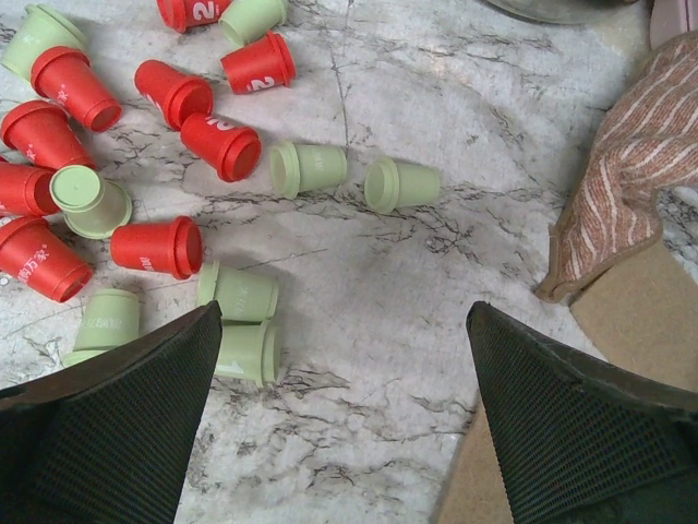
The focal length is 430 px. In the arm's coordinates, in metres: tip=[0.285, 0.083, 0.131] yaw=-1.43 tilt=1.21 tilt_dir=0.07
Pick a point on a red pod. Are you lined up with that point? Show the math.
Red pod: at (260, 66)
Going straight down, the gripper lands at: (308, 357)
Gap right in the picture ≈ -0.039 m
Gap up in the picture ≈ 0.182 m
Picture right, in the arm's axes = (cos(yaw), sin(yaw)) = (cos(-1.43), sin(-1.43)) = (0.140, -0.990)
Picture up, in the arm's axes = (-sin(yaw), cos(yaw)) = (0.990, 0.140)
Move = gap right · picture right + gap up · picture up = -0.039 · (0.140, -0.990) + 0.182 · (0.990, 0.140) = (0.175, 0.064) m
New position = tip + move = (0.285, 0.083) + (0.175, 0.064) = (0.460, 0.147) m
Length of the move = √(0.175² + 0.064²) = 0.186 m
Lined up (within 0.02 m)? 0.186 ≥ 0.02, so no
